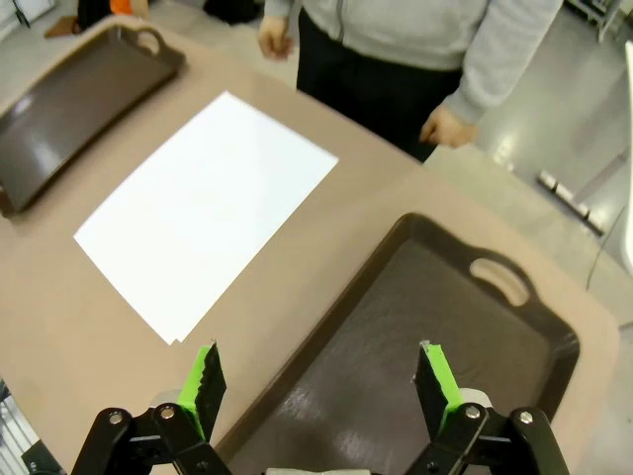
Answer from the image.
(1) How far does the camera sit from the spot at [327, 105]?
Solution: 0.715 m.
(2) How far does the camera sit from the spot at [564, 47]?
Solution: 2.270 m.
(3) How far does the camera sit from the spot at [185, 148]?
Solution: 0.456 m.
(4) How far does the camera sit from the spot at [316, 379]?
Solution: 0.346 m.
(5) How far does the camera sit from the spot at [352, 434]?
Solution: 0.325 m.
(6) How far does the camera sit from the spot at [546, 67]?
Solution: 2.070 m.
